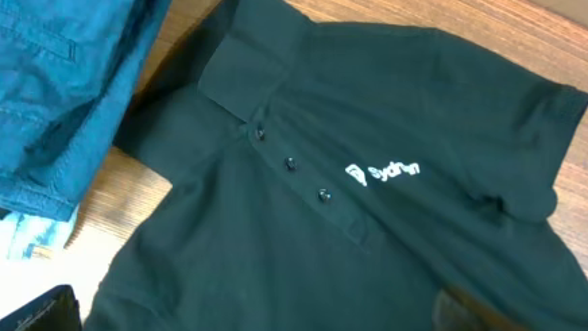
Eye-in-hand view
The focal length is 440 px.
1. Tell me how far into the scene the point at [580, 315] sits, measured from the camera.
43.4 cm.
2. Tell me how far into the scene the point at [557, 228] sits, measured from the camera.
43.8 cm.
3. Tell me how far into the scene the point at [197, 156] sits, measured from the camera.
34.8 cm.
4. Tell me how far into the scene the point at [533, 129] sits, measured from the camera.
43.0 cm.
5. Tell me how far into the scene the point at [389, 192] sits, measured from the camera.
39.6 cm.
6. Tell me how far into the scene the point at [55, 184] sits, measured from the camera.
27.2 cm.
